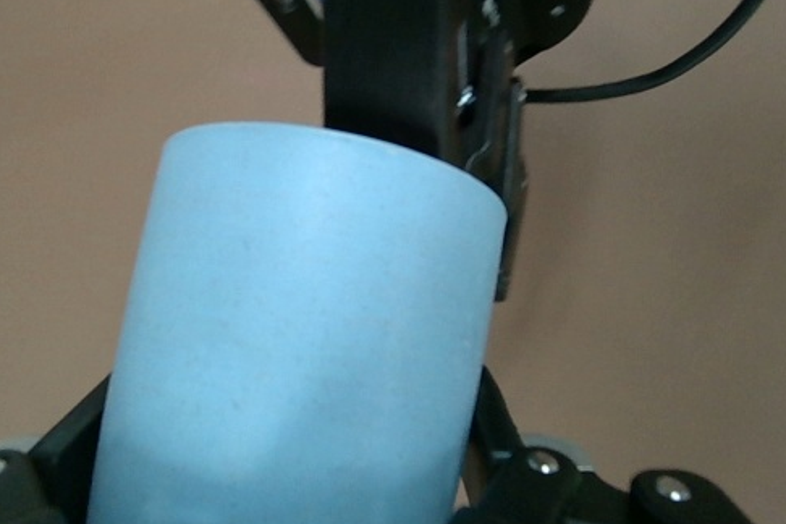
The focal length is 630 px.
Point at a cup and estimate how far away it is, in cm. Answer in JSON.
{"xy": [300, 345], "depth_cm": 9.5}
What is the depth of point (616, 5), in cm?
51.3
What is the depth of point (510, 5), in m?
0.18
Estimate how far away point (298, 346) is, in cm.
9.5
